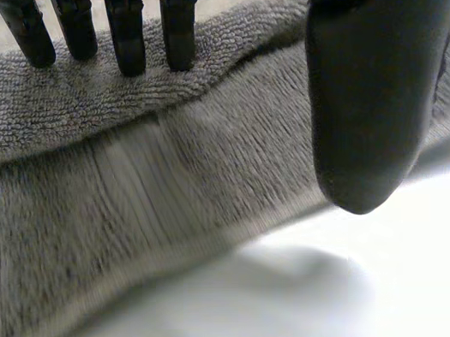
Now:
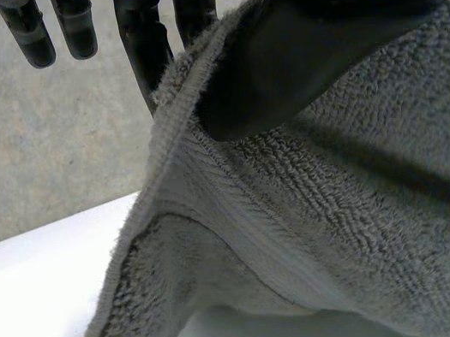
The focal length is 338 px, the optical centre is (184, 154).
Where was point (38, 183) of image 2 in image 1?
out of view
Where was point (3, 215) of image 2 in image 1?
out of view
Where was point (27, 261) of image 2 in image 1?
out of view
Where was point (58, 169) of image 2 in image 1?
out of view
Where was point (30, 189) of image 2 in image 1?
out of view
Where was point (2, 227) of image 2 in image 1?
out of view
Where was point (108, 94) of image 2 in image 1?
out of view
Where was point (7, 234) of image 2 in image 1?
out of view
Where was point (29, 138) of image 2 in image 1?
out of view
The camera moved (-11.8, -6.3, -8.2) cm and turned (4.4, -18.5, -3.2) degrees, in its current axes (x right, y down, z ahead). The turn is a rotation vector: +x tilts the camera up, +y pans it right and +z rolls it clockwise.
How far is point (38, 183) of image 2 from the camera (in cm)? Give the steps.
Match in image 1: out of view, so can't triangulate
Depth ≈ 63.1 cm
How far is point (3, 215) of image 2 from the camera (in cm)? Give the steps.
Match in image 1: out of view, so can't triangulate
Depth ≈ 61.8 cm
